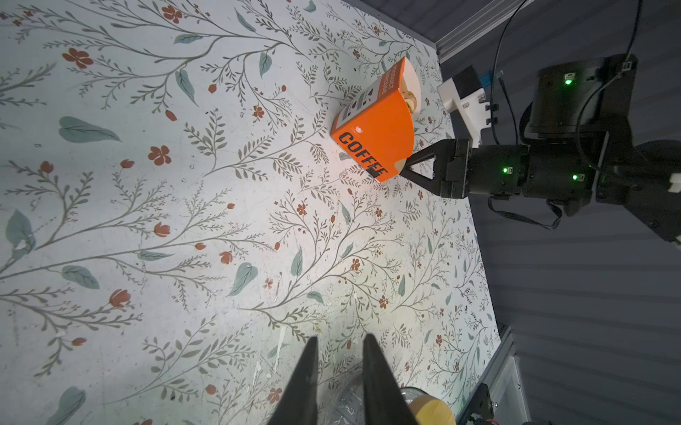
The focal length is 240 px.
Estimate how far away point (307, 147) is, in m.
0.307
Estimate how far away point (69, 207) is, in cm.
16.9
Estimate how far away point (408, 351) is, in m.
0.374
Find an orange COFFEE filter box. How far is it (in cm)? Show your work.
Location: (372, 130)
Edge pixels: (363, 91), (413, 148)
Apparent size = sqrt((413 - 363)^2 + (148 - 91)^2) = 76 px
Actual size: about 9.1 cm
Depth = focal length * actual size / apparent size = 240 * 9.1 / 76 = 28.7 cm
